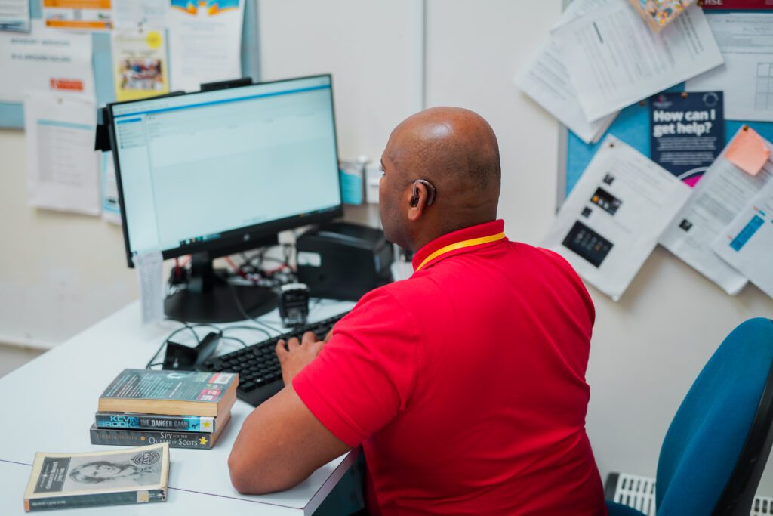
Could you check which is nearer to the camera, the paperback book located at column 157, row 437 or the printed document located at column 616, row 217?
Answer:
paperback book
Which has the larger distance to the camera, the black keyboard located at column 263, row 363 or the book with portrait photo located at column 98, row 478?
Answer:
black keyboard
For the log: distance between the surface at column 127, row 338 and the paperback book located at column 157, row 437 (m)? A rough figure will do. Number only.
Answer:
0.4
